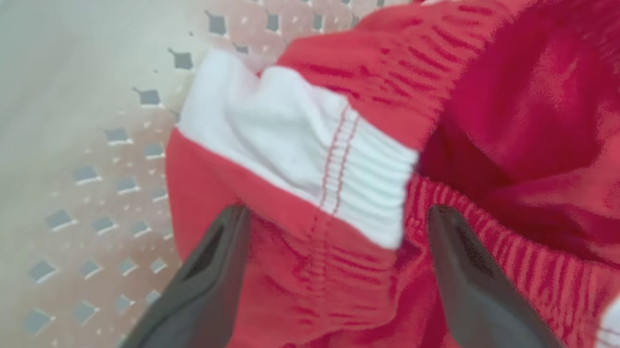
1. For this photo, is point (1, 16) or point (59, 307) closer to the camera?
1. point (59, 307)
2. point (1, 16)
2
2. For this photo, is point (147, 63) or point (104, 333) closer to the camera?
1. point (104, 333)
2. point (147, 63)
2
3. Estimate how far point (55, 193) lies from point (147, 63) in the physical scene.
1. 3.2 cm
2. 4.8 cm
2
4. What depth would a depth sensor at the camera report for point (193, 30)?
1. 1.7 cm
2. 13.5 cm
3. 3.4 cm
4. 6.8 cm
2
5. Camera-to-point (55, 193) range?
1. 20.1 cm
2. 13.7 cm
2
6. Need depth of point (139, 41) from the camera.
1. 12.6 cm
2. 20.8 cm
1
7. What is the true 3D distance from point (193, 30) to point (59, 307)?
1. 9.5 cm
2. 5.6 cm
1
